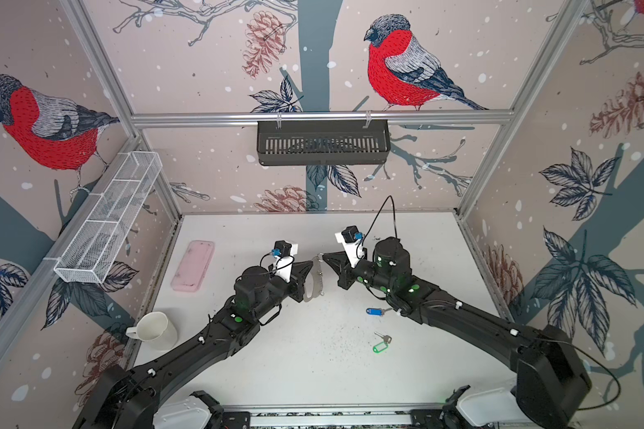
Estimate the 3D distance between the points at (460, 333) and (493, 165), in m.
0.72
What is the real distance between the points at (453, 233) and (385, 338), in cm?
53.6
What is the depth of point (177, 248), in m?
1.15
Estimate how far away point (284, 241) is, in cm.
68.4
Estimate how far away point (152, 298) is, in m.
1.06
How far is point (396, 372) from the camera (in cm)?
83.5
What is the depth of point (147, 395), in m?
0.42
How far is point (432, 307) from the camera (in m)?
0.57
